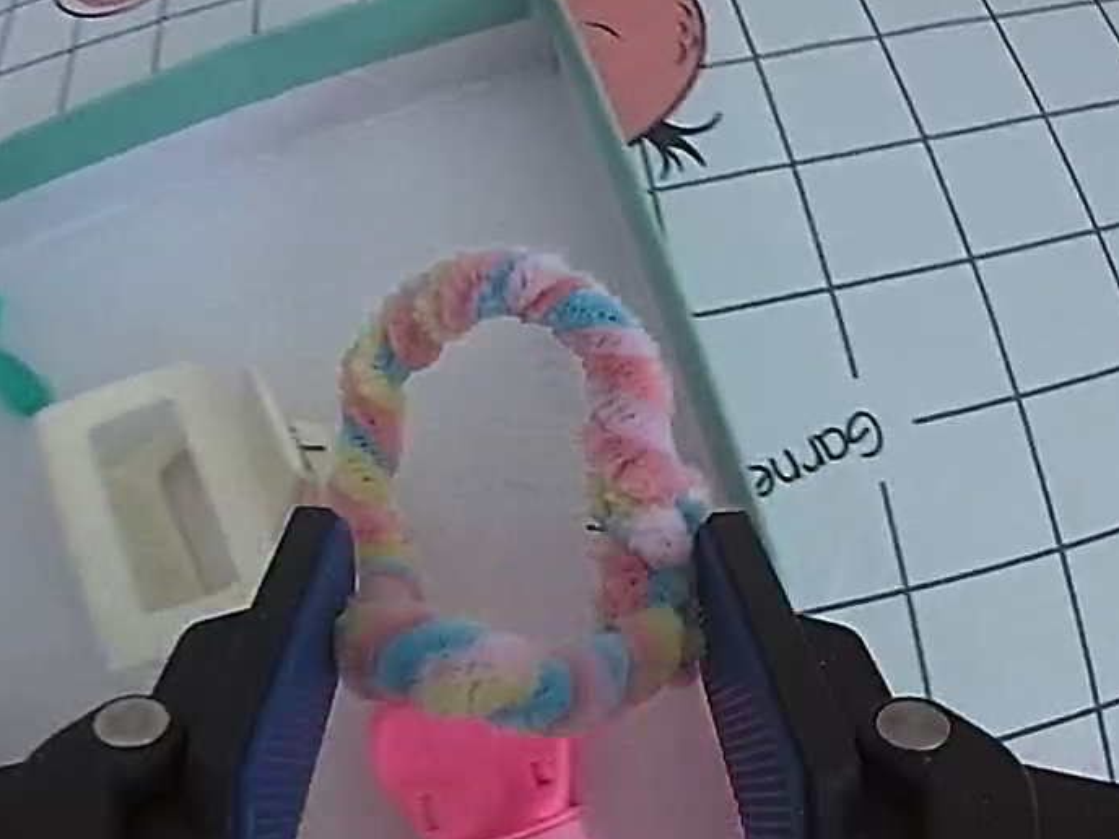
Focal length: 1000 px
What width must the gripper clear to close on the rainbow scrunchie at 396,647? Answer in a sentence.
The rainbow scrunchie at 396,647 has a width of 1.9 inches.
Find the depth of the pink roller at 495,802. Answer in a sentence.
Looking through the camera, the pink roller at 495,802 is about 4.8 inches away.
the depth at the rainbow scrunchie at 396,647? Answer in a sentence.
Relative to the camera, the rainbow scrunchie at 396,647 sits at a depth of 4.1 inches.
